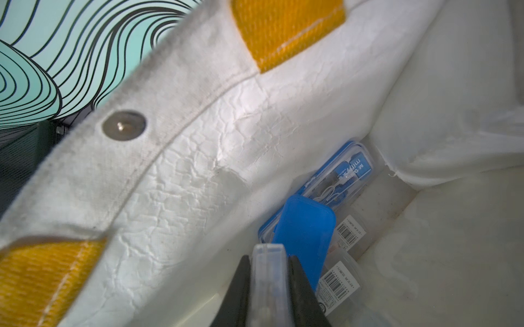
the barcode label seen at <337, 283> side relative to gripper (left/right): right
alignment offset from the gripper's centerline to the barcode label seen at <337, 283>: 6.2 cm right, then 7.2 cm down
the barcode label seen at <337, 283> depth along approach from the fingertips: 3.7 cm
